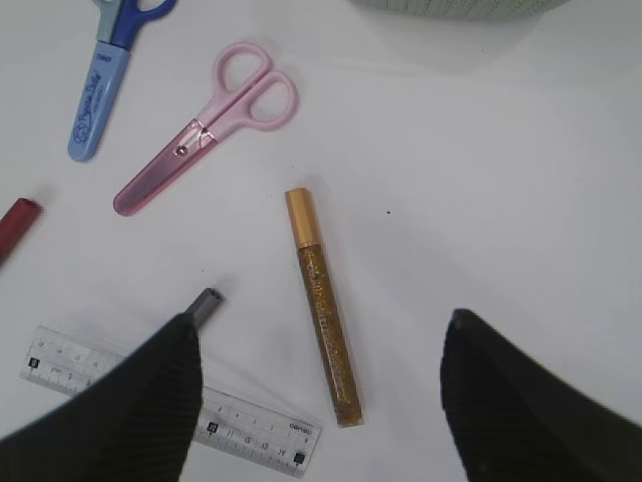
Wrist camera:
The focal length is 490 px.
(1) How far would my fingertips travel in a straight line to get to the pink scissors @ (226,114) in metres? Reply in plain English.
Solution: 0.186m away.
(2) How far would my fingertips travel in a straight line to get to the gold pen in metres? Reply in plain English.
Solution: 0.140m away.
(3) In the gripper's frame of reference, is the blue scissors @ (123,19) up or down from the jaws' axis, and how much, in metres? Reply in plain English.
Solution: The gripper should go 0.062m up.
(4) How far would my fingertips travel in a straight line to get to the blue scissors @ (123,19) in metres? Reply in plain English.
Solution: 0.240m away.
